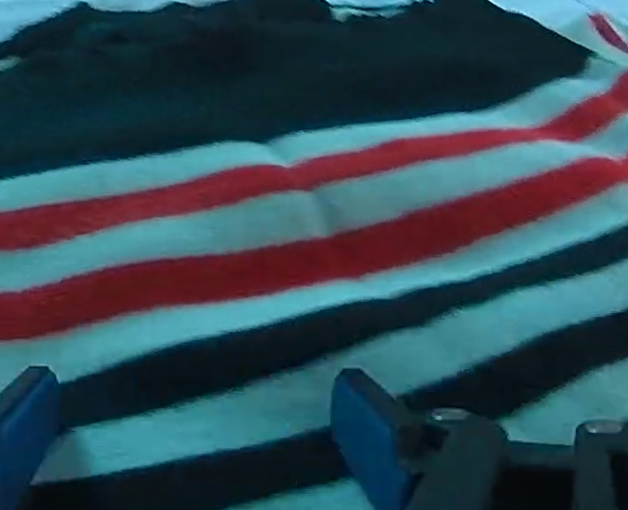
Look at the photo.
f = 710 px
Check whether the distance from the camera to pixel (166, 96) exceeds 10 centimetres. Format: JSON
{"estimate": true}
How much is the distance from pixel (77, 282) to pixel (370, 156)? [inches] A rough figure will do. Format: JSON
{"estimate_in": 5}
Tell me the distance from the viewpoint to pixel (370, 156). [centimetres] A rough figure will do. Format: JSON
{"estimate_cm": 26}
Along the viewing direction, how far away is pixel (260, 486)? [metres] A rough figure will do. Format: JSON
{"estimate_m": 0.16}
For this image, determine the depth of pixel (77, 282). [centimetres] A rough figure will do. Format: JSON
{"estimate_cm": 19}
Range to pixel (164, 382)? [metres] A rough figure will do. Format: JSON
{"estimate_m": 0.17}
